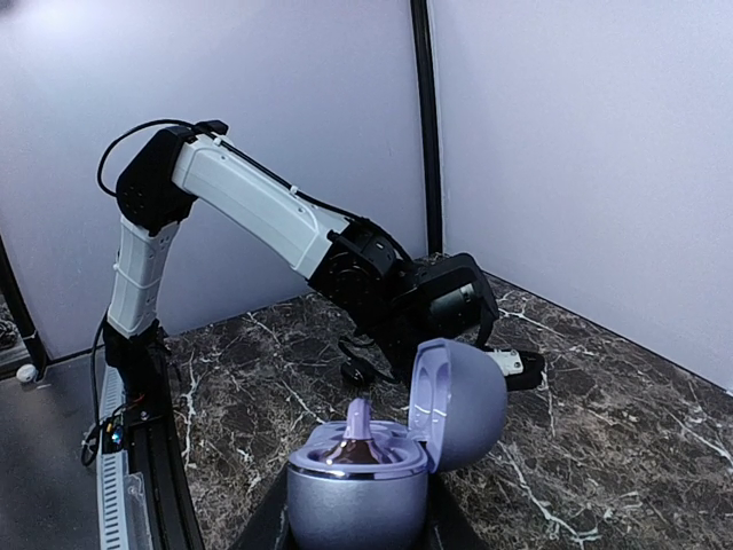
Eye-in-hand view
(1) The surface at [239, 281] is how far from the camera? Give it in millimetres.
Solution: 830mm
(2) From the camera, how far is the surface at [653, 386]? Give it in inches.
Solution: 18.0in
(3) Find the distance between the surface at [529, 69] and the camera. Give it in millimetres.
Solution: 640mm
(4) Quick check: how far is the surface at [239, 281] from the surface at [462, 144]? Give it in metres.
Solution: 0.604m
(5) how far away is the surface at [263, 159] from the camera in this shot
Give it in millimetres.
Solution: 786mm
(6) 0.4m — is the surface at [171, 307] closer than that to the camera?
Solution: no
